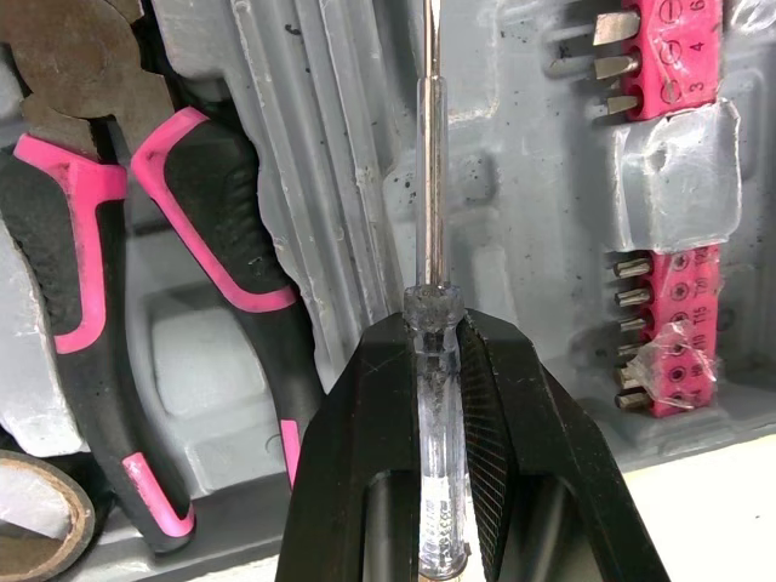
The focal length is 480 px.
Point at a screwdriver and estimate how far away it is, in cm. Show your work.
Location: (432, 302)
Endpoints: (406, 290), (458, 290)
Size in pixels = 458 - 406 = 52 px
True size ≈ 1.0 cm
Distance = focal length · true size / size in pixels = 480 · 1.0 / 52 = 9.2 cm
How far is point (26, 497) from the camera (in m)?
0.118
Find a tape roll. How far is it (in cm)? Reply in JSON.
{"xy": [36, 552], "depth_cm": 12.1}
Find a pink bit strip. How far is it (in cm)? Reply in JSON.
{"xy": [149, 158], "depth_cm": 9.1}
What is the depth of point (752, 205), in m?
0.123
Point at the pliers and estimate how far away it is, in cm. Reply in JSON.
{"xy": [74, 47], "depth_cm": 8.7}
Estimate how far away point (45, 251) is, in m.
0.095
